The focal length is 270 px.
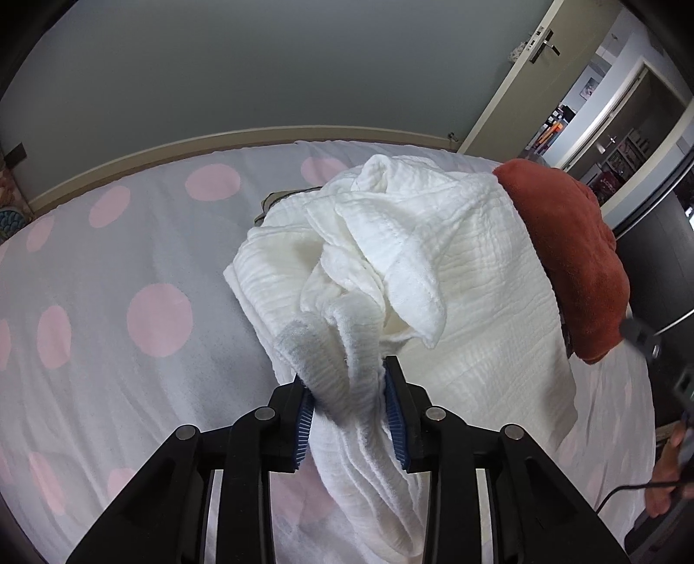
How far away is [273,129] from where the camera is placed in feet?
3.552

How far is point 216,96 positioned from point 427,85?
1042mm

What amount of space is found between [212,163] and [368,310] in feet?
1.047

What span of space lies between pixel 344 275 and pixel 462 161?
498mm

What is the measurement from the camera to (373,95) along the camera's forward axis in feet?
3.499

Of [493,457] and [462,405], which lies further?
[462,405]

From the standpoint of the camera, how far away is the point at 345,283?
12.7cm

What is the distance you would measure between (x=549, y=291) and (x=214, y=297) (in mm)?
302

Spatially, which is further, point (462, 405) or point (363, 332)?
point (462, 405)

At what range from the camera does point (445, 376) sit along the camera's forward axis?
0.148 m

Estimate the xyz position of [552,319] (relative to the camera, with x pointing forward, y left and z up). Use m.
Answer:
(0.186, -0.179, -0.021)

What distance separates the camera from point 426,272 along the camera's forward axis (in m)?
0.125

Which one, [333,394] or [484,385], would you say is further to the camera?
[484,385]

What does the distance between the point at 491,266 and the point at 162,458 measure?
19.6cm

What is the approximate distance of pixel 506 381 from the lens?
162mm

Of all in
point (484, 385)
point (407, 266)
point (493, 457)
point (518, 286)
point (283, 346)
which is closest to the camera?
point (493, 457)

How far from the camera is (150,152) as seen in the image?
0.855 m

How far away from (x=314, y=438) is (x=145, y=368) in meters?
0.176

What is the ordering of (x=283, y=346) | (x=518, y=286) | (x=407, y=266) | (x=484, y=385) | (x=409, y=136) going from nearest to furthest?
(x=283, y=346) → (x=407, y=266) → (x=484, y=385) → (x=518, y=286) → (x=409, y=136)

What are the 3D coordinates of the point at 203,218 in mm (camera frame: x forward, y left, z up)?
(256, 158, 85)

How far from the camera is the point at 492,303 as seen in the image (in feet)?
0.542

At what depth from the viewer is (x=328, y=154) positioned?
13.87 inches

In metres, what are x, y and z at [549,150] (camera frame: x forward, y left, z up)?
(2.369, -2.615, 1.890)
